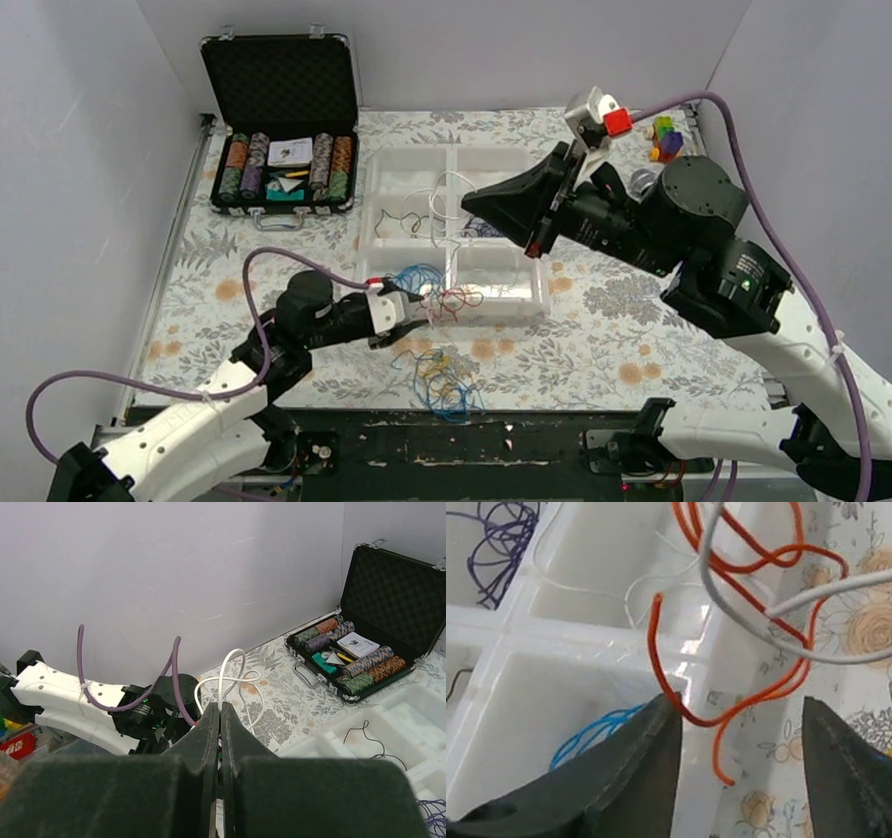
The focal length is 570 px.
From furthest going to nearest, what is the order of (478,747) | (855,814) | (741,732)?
(741,732), (478,747), (855,814)

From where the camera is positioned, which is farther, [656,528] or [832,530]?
[656,528]

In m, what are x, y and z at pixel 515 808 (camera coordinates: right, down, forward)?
(-0.020, 0.018, 0.078)

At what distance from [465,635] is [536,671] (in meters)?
0.045

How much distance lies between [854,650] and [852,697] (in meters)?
0.027

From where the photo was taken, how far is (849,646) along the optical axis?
30.7 centimetres

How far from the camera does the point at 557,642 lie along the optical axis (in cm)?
29.0

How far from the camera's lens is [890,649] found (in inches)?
11.63

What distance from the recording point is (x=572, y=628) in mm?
289

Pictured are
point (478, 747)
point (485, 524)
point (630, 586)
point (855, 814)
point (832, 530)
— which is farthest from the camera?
point (485, 524)

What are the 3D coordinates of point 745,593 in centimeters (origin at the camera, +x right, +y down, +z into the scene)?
(3.8, -3.7, 27.1)

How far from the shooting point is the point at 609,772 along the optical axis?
0.094 metres

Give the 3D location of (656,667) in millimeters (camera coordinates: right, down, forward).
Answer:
(-5, -1, 251)

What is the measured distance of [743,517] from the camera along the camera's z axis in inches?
11.14

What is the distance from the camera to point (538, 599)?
0.309m

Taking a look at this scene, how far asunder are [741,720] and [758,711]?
0.011 m

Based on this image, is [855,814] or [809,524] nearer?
[855,814]

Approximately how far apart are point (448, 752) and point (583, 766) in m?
0.214

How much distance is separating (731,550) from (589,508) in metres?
0.100

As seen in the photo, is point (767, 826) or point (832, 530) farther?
point (832, 530)

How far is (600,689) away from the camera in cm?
30.9

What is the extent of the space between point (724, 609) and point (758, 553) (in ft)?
0.156

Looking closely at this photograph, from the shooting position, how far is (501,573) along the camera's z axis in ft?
1.436
